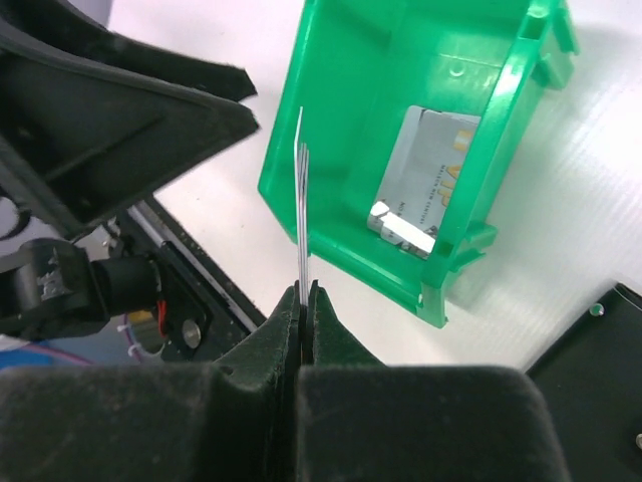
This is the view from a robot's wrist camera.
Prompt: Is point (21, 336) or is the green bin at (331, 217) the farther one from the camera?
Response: Point (21, 336).

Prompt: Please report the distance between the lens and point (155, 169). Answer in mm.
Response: 157 mm.

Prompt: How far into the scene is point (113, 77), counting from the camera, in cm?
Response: 13.7 cm.

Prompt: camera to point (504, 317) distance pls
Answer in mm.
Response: 231 mm.

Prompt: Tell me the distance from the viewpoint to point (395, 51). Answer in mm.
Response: 254 mm.

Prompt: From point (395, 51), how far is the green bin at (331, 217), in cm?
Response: 11.6 cm.

